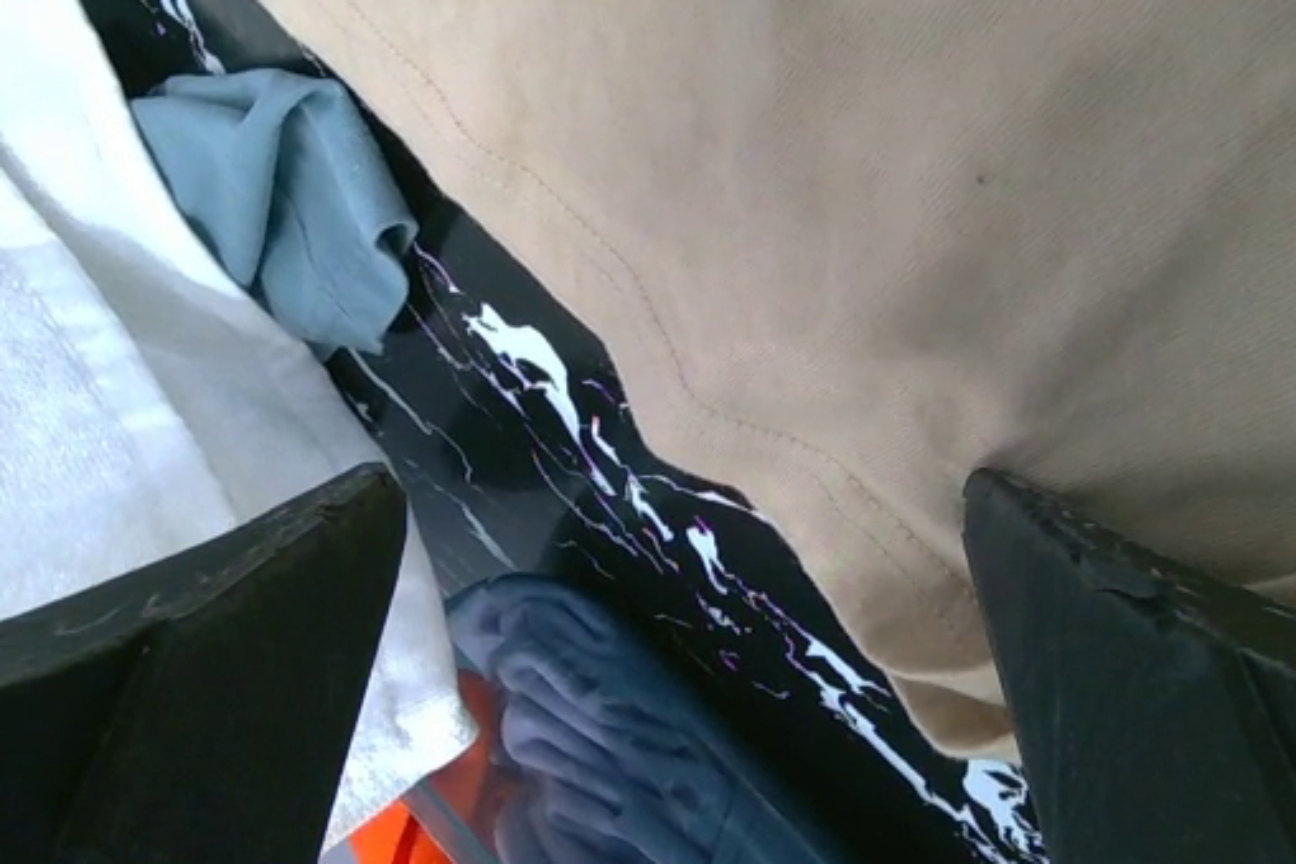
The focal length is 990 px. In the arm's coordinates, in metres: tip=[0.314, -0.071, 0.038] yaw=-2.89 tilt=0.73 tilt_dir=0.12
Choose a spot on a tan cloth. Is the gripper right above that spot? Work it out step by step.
Tan cloth: pixel (956, 105)
Going straight down, the gripper lands at: (789, 399)
Offset right in the picture ≈ 0.018 m
Offset up in the picture ≈ 0.061 m
Picture right, in the arm's axes = (cos(yaw), sin(yaw)) = (cos(-2.89), sin(-2.89)) = (-0.969, -0.249)
Picture up, in the arm's axes = (-sin(yaw), cos(yaw)) = (0.249, -0.969)
Move = offset right × picture right + offset up × picture up = 0.018 × (-0.969, -0.249) + 0.061 × (0.249, -0.969) = (-0.002, -0.064) m
New position = tip + move = (0.314, -0.071) + (-0.002, -0.064) = (0.312, -0.135) m
Length of the move = √((-0.002)² + (-0.064)²) = 0.064 m
Lined up (within 0.02 m)? 0.064 ≥ 0.02, so no
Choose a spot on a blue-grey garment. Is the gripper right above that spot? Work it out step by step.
Blue-grey garment: pixel (268, 156)
Going straight down, the gripper lands at: (789, 399)
Offset right in the picture ≈ -0.155 m
Offset up in the picture ≈ -0.018 m (measured in the arm's xy plane; from this camera angle, the point appears above the landing spot)
Picture right, in the arm's axes = (cos(yaw), sin(yaw)) = (cos(-2.89), sin(-2.89)) = (-0.969, -0.249)
Picture up, in the arm's axes = (-sin(yaw), cos(yaw)) = (0.249, -0.969)
Move = offset right × picture right + offset up × picture up = -0.155 × (-0.969, -0.249) + (-0.018) × (0.249, -0.969) = (0.146, 0.056) m
New position = tip + move = (0.314, -0.071) + (0.146, 0.056) = (0.460, -0.015) m
Length of the move = √(0.146² + 0.056²) = 0.156 m
Lined up (within 0.02 m)? 0.156 ≥ 0.02, so no
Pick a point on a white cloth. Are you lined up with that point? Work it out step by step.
White cloth: pixel (97, 405)
Going straight down, the gripper lands at: (789, 399)
Offset right in the picture ≈ -0.174 m
Offset up in the picture ≈ -0.076 m
Picture right, in the arm's axes = (cos(yaw), sin(yaw)) = (cos(-2.89), sin(-2.89)) = (-0.969, -0.249)
Picture up, in the arm's axes = (-sin(yaw), cos(yaw)) = (0.249, -0.969)
Move = offset right × picture right + offset up × picture up = -0.174 × (-0.969, -0.249) + (-0.076) × (0.249, -0.969) = (0.150, 0.117) m
New position = tip + move = (0.314, -0.071) + (0.150, 0.117) = (0.464, 0.046) m
Length of the move = √(0.150² + 0.117²) = 0.190 m
Lined up (within 0.02 m)? 0.190 ≥ 0.02, so no
